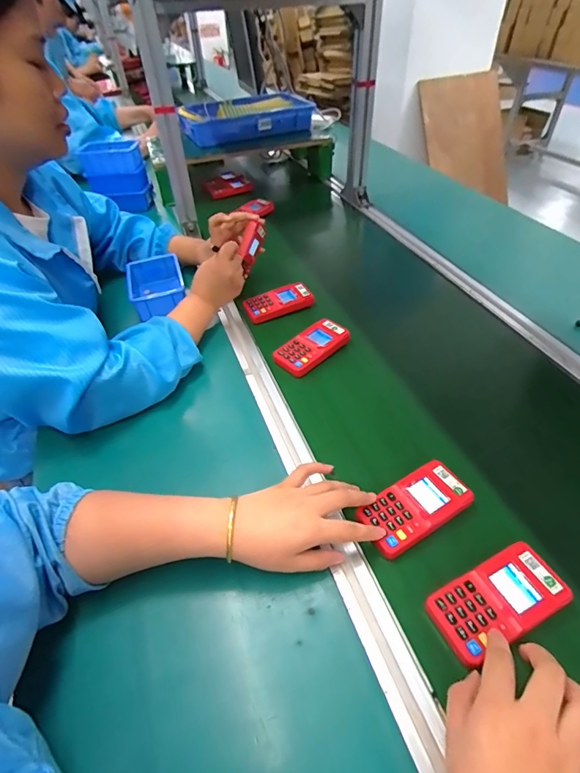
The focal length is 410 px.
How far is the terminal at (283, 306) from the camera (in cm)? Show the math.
Endpoints: (246, 314), (311, 292)
Physical size ≈ 12.2 cm
Size in pixels = √((311 − 246)² + (314 − 292)²) = 69 px
Distance = focal length × physical size ÷ size in pixels = 410 × 12.2 ÷ 69 = 72.5 cm
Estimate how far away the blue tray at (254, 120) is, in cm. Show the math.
Endpoints: (180, 129), (315, 110)
Physical size ≈ 38.6 cm
Size in pixels = √((315 − 180)² + (129 − 110)²) = 136 px
Distance = focal length × physical size ÷ size in pixels = 410 × 38.6 ÷ 136 = 116.4 cm
